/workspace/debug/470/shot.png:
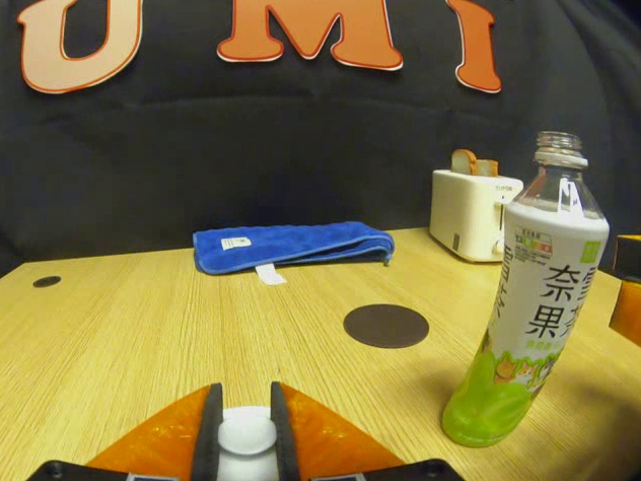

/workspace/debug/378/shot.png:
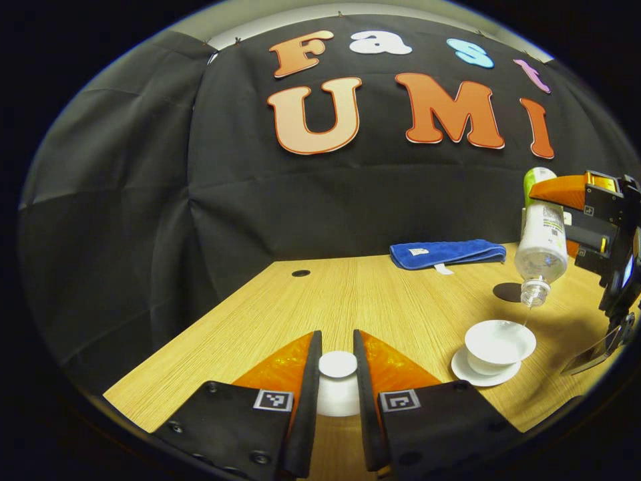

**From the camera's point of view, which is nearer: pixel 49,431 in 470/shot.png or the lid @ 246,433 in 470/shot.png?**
the lid @ 246,433 in 470/shot.png

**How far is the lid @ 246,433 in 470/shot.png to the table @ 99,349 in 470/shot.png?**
26.9 centimeters

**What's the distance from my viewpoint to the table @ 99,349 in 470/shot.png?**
26.7 centimeters

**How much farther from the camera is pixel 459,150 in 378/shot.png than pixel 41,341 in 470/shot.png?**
25.5 centimeters

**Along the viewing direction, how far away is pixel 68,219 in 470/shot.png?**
50.0 centimeters

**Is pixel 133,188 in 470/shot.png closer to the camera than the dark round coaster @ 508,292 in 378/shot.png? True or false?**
false

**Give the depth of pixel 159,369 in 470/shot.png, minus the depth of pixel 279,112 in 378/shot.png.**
-33.5 centimeters

